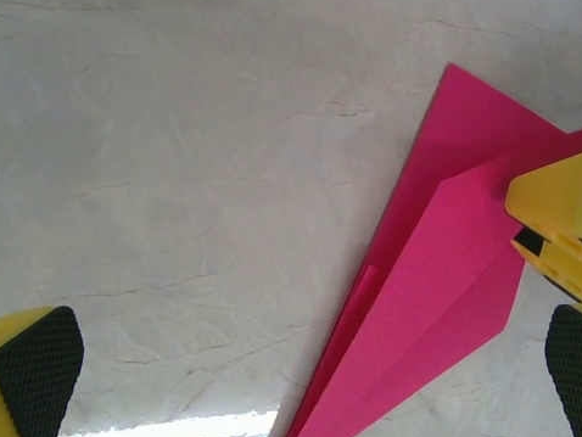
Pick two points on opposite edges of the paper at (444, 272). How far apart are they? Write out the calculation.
Actual size ≈ 16.1 cm
Endpoints: (378, 417), (520, 106)
Size in pixels = sqrt((520 - 378)^2 + (417 - 106)^2) = 342 px
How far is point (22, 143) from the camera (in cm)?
14.0
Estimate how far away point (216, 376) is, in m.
0.167
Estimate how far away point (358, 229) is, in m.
0.196
